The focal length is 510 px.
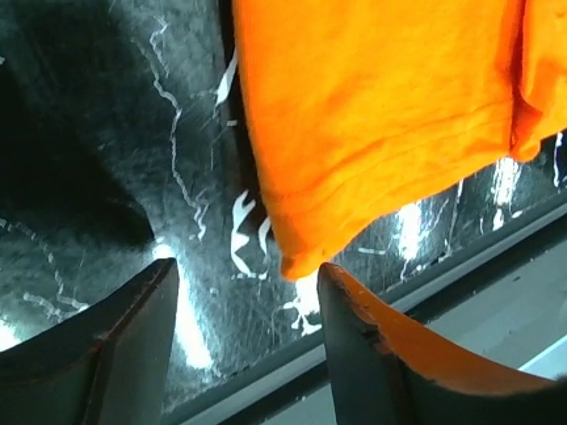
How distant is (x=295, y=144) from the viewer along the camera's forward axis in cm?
15.0

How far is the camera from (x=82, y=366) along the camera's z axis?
72 mm

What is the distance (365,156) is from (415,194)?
3.7cm

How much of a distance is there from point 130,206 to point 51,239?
23mm

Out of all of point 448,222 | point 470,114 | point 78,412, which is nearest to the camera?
point 78,412

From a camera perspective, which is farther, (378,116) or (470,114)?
(470,114)

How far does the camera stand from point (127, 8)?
11.5 cm

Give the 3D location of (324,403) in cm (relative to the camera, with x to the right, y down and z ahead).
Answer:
(2.0, 9.6, 25.8)

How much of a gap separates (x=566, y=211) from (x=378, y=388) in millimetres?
277

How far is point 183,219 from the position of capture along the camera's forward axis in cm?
15.4

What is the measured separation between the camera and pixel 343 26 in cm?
14.1

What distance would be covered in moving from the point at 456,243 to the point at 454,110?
80 millimetres

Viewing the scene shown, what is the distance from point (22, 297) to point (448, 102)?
0.154 m

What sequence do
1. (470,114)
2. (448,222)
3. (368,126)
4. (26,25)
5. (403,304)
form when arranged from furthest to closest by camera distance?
(403,304) → (448,222) → (470,114) → (368,126) → (26,25)

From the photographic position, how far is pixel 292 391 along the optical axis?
0.805 ft

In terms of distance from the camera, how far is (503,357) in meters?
0.353

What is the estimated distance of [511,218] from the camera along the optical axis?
0.265m

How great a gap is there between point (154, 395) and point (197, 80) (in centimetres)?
8.0

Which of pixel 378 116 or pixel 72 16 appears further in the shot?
pixel 378 116

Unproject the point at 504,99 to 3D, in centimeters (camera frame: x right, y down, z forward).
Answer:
(8.6, -4.4, 20.2)

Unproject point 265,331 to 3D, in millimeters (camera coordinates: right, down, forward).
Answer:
(-7, 47, 203)

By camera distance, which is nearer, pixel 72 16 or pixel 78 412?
pixel 78 412

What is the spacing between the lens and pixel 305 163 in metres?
0.155
